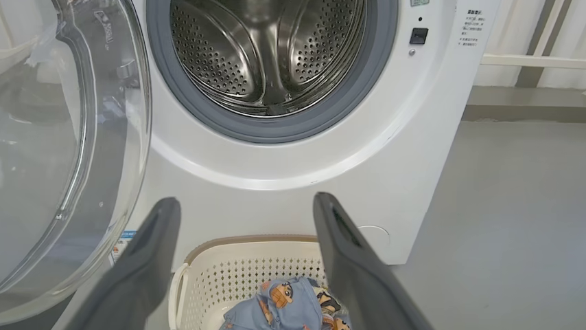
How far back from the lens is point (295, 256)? 57.1 cm
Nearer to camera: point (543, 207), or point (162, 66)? point (162, 66)
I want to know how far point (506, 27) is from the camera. 129.5 cm
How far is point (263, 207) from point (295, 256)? 9.9 cm
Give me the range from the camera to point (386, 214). 59.4 cm
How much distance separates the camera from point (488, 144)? 120.4 cm
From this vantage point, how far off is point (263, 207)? 54.5 cm
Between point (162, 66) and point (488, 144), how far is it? 114.2 cm
